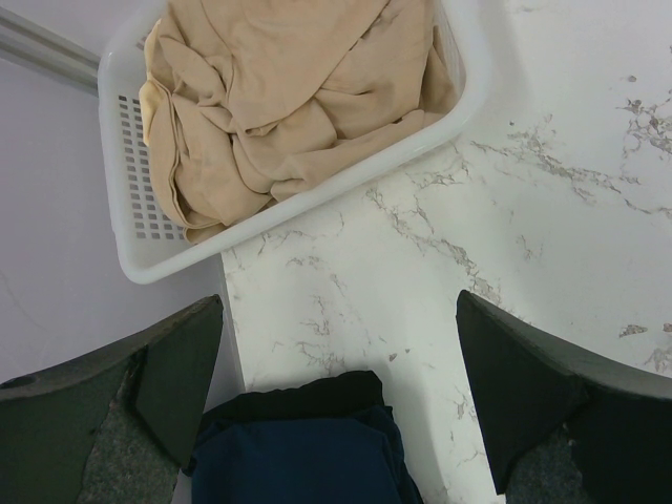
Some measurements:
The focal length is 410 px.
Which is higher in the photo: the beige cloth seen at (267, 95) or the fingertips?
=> The beige cloth seen at (267, 95)
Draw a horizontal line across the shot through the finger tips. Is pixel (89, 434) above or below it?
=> Below
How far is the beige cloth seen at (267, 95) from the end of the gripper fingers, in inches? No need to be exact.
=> Approximately 10 in
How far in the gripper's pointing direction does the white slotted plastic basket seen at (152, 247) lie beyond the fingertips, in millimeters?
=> Approximately 176 mm
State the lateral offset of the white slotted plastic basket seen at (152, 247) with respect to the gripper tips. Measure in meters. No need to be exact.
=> 0.18 m left
